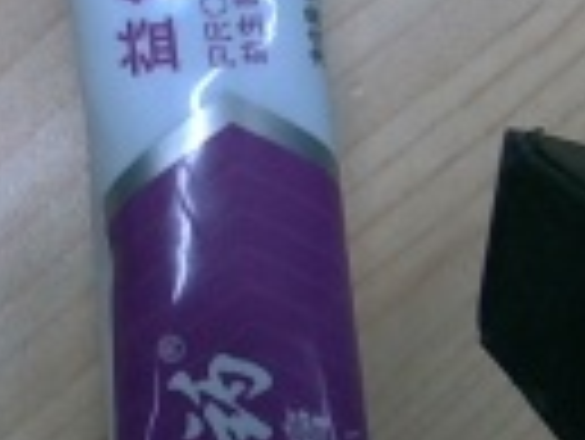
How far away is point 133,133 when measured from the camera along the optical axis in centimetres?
13.0

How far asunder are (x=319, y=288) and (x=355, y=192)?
0.080 feet

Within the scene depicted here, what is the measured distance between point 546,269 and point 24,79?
8.4cm

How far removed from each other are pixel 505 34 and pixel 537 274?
6.6cm

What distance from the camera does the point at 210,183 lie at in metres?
0.130

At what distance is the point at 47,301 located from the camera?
0.479ft

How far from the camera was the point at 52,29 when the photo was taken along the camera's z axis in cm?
14.8

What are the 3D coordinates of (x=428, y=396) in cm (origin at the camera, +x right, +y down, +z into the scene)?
(1.8, 2.5, 15.2)

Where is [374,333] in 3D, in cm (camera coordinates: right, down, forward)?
(1.1, 1.6, 15.1)

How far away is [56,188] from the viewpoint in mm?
147

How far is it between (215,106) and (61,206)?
3.2 cm

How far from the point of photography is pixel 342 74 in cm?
15.3

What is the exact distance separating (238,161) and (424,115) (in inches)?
1.40

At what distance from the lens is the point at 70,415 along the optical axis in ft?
0.478

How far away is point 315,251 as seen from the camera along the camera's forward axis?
0.133 m

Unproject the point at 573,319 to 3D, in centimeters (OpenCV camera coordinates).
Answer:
(2.3, 0.8, 9.4)

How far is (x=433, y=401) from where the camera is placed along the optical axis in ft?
0.497
